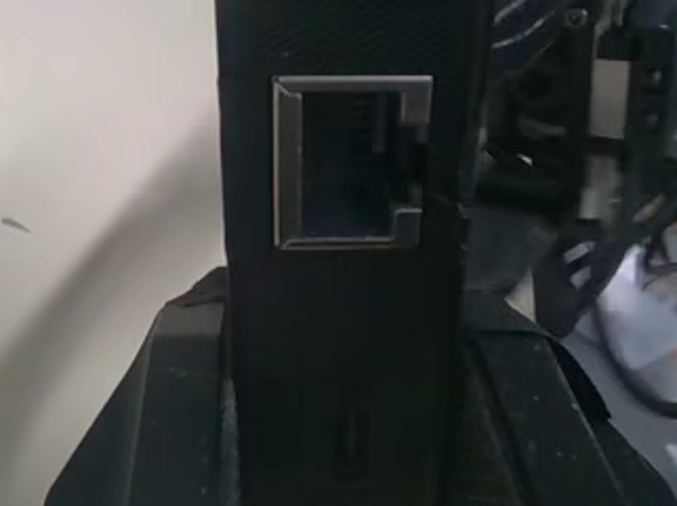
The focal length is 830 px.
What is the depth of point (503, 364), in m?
0.074
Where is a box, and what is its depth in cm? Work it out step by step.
Position in the image: (350, 355)
Endpoints: (223, 223), (465, 223)
Size in the image = 465 - 223 = 242 px
True size ≈ 2.1 cm
Distance from the camera = focal length × true size / size in the image = 830 × 2.1 / 242 = 7.2 cm
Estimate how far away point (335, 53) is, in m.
0.069
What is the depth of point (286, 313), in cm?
7.5
